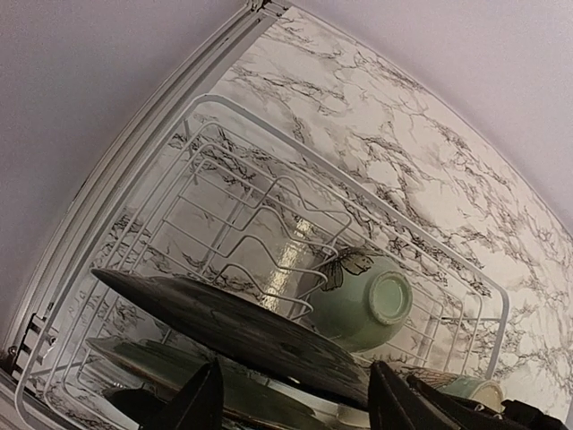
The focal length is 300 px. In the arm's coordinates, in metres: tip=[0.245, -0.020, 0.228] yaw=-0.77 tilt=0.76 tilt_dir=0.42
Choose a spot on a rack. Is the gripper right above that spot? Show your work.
Rack: pixel (269, 134)
Spot straight below the gripper: (226, 326)
Gap right in the image ~ 0.046 m
Gap up in the image ~ 0.231 m
Image right, in the arm's axes = (cos(yaw), sin(yaw)) = (cos(-0.77), sin(-0.77)) = (0.718, -0.696)
Image up, in the arm's axes = (-sin(yaw), cos(yaw)) = (0.696, 0.718)
Move = gap right * image right + gap up * image up = 0.046 * (0.718, -0.696) + 0.231 * (0.696, 0.718) = (0.194, 0.134) m
Target = tip + move = (0.245, -0.020) + (0.194, 0.134) = (0.439, 0.114) m
Distance to move = sqrt(0.194**2 + 0.134**2) = 0.236 m
Lined up (within 0.02 m)? 0.236 >= 0.02, so no
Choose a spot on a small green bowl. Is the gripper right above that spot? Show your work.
Small green bowl: pixel (363, 300)
Spot straight below the gripper: (226, 326)
Gap right in the image ~ 0.117 m
Gap up in the image ~ 0.026 m
Image right, in the arm's axes = (cos(yaw), sin(yaw)) = (cos(-0.77), sin(-0.77)) = (0.718, -0.696)
Image up, in the arm's axes = (-sin(yaw), cos(yaw)) = (0.696, 0.718)
Move = gap right * image right + gap up * image up = 0.117 * (0.718, -0.696) + 0.026 * (0.696, 0.718) = (0.102, -0.063) m
Target = tip + move = (0.245, -0.020) + (0.102, -0.063) = (0.347, -0.083) m
Distance to move = sqrt(0.102**2 + (-0.063)**2) = 0.120 m
Lined up (within 0.02 m)? 0.120 >= 0.02, so no
